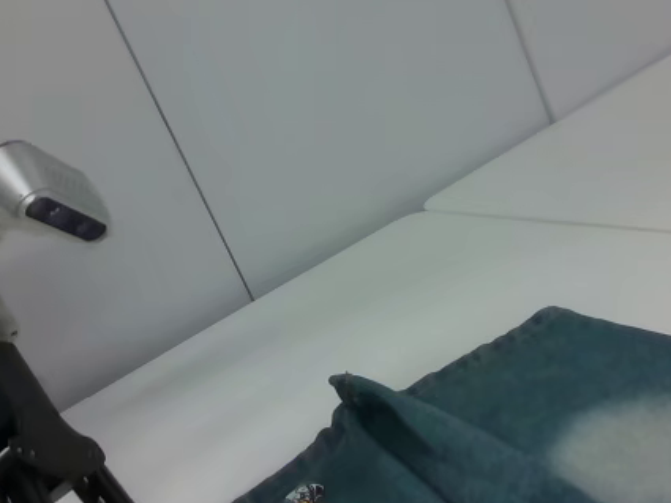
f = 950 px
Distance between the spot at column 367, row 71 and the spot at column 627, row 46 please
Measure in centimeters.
around 32.9 cm
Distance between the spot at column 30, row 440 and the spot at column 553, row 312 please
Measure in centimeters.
around 33.7 cm
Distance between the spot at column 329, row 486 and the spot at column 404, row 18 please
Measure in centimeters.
around 57.2 cm
